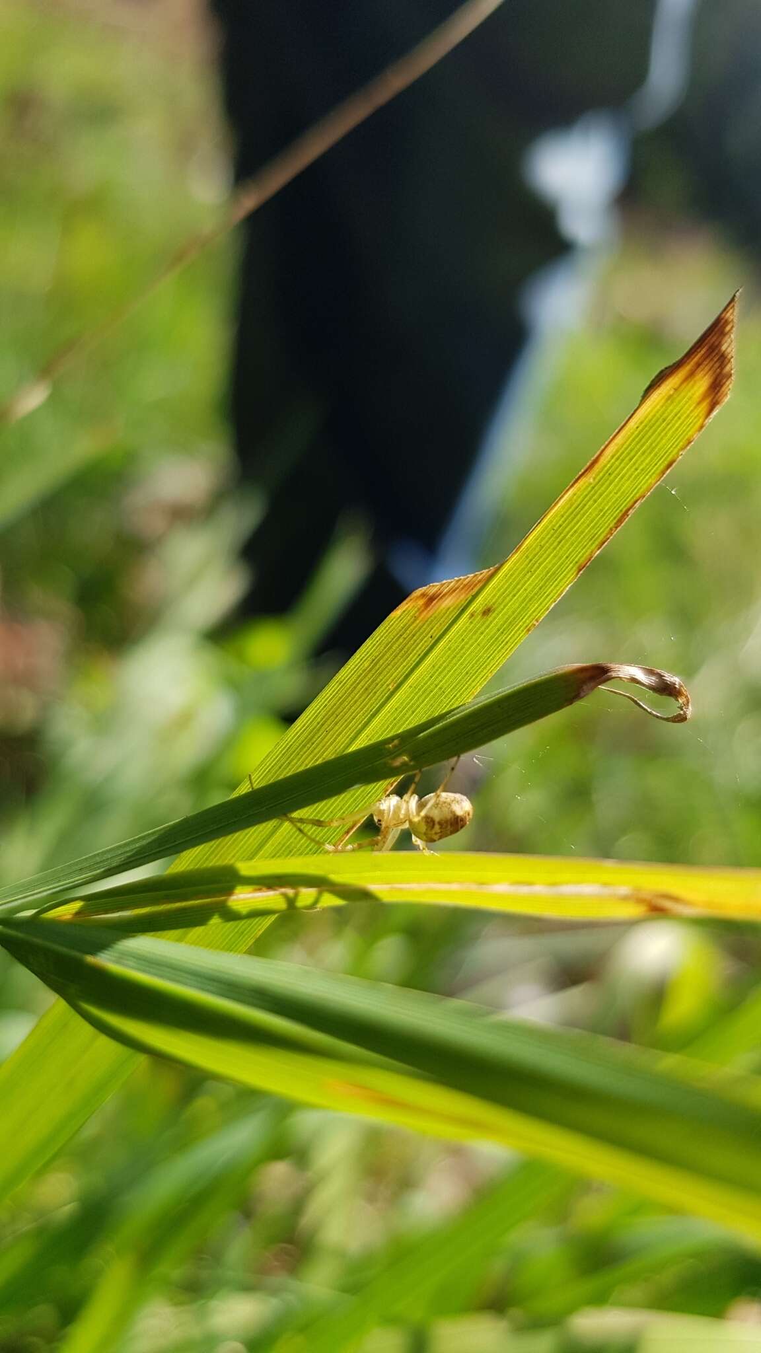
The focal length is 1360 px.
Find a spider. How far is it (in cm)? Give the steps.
Location: (399, 818)
Edge pixels: (302, 835), (471, 806)
Size in the image = √((471 − 302)² + (835 − 806)²) = 171 px
Real size ≈ 1.2 cm
Distance = focal length × real size / size in the image = 1360 × 1.2 / 171 = 9.5 cm
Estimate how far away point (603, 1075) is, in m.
0.056
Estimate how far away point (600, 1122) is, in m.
0.056
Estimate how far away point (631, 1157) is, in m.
0.056
